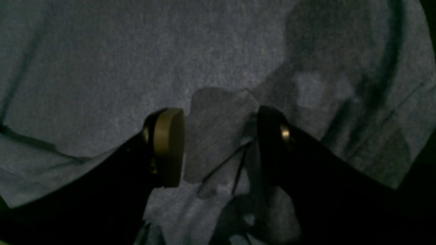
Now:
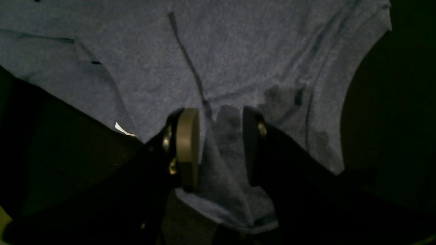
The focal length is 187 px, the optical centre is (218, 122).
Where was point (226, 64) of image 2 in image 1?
[196, 198]
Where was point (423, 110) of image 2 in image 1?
out of view
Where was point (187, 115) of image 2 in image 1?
on the gripper
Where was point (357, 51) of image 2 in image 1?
[391, 167]
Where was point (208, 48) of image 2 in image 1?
hidden
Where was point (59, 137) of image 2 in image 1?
out of view
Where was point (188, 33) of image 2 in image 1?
hidden
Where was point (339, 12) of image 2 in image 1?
[347, 101]
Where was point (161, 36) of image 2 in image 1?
hidden
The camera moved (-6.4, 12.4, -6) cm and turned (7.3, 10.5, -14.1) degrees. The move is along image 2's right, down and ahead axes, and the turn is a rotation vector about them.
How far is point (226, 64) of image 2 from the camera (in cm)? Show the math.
Match in image 1: (196, 198)
Lens distortion: small
Without the rotation = (196, 198) rotated by (-7.3, -10.5, 14.1) degrees = (134, 219)
Parallax in y = 219 - 64 = 155 px
Pixels from centre = 219 - 122 = 97 px
Depth = (focal length × move down - pixels from centre × move ahead) / parallax = (187 × 12.4 - 97 × (-6)) / 155 = (2318.8 - (-582)) / 155 = 2900.8 / 155 = 18.7 cm
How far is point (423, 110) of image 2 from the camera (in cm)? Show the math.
Match in image 1: out of view, so can't triangulate
Depth ≈ 16.2 cm
